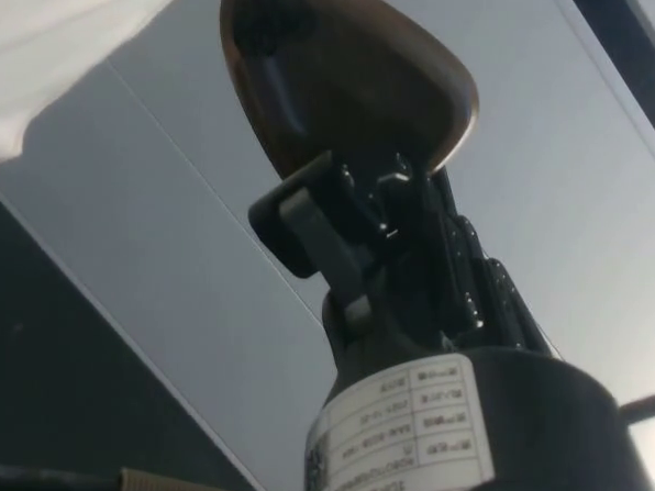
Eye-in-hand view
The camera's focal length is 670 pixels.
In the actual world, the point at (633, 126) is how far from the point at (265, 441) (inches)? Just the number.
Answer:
30.9
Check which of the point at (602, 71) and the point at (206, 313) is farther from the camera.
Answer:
point at (206, 313)
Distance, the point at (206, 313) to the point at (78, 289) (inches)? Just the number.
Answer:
8.1
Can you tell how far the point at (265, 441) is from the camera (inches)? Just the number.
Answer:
46.7
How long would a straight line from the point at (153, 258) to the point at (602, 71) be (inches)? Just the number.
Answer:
28.3
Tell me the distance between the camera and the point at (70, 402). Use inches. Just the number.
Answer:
45.0
